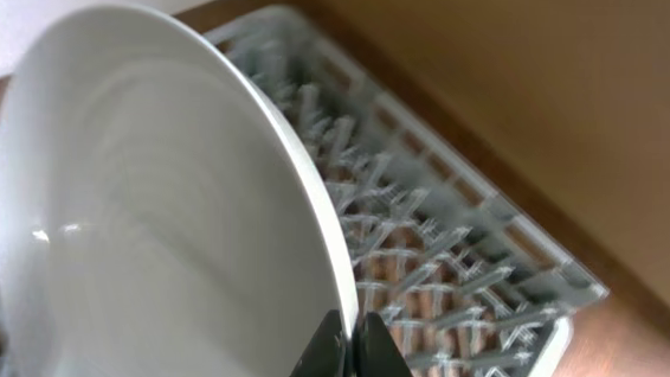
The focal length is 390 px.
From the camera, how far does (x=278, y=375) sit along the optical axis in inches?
5.39

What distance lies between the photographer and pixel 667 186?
0.383 meters

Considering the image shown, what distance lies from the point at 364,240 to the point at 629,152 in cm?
29.3

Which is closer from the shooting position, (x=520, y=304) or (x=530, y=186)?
(x=520, y=304)

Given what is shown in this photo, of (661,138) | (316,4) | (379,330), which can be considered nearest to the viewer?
(379,330)

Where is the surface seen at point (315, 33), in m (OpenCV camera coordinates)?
(-0.022, -0.174, 0.433)

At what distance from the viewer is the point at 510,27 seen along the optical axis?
408mm

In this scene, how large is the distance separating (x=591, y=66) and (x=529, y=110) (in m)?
0.086

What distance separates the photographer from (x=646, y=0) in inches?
12.15

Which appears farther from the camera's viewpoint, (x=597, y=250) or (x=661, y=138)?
(x=597, y=250)

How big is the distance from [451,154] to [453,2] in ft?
0.629

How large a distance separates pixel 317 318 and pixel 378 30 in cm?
49.8

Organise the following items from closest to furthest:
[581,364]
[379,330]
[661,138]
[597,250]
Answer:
[379,330]
[661,138]
[581,364]
[597,250]

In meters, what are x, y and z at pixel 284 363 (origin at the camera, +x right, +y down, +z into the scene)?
(-0.018, 0.061, 0.135)

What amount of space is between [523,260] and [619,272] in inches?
8.11

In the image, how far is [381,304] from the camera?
38.6cm

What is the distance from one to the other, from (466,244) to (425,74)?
241 millimetres

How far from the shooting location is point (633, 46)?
1.095ft

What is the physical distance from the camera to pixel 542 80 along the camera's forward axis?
413 millimetres

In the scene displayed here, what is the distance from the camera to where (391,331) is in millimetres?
376

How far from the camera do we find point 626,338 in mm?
448

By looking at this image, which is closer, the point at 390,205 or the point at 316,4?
the point at 390,205

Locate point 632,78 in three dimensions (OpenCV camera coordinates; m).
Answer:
(0.279, -0.103, 0.349)
